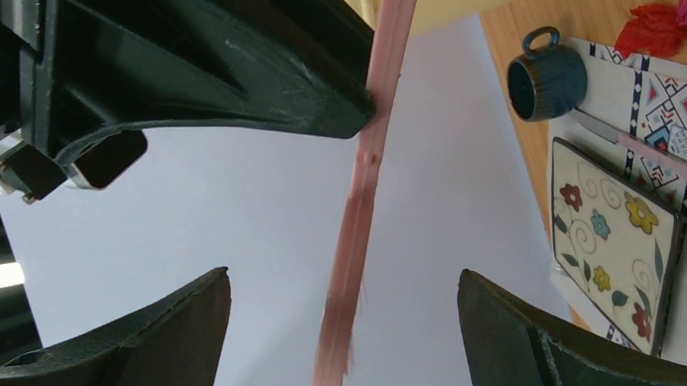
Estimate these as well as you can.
| remaining stroke from fingertips to the blue cup at (543, 82) (millimeters) | 344 |
| lateral correction for the blue cup at (543, 82) | right |
